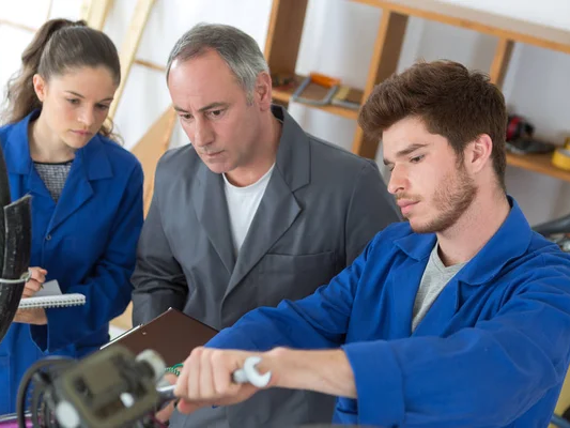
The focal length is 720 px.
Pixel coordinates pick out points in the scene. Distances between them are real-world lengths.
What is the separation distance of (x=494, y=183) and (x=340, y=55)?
6.35 feet

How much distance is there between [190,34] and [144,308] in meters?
0.61

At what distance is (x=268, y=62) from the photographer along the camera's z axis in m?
2.82

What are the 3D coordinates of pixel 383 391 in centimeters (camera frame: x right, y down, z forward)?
(11, 20, 81)

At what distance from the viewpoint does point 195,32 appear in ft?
4.84

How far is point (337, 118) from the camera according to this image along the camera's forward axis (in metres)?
3.09

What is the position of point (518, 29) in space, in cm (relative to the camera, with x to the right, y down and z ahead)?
(81, -64, 249)

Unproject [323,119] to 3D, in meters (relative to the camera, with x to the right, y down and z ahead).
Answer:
(0.17, -0.41, 3.11)

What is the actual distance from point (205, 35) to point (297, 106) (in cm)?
165

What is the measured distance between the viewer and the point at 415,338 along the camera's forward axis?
0.85m

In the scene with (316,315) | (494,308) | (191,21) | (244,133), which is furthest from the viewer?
(191,21)

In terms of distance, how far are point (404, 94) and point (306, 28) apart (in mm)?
1975

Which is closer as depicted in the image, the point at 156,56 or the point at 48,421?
the point at 48,421

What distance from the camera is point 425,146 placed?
3.65 ft

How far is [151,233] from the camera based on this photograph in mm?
1691

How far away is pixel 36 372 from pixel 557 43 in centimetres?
218

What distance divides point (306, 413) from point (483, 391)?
76 centimetres

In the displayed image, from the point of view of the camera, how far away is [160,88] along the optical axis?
3.33 m

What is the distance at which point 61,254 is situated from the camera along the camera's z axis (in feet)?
5.67

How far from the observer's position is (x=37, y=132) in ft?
5.71

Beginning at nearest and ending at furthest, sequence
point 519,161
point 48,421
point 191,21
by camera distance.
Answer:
point 48,421 → point 519,161 → point 191,21

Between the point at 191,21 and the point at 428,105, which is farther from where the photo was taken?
the point at 191,21
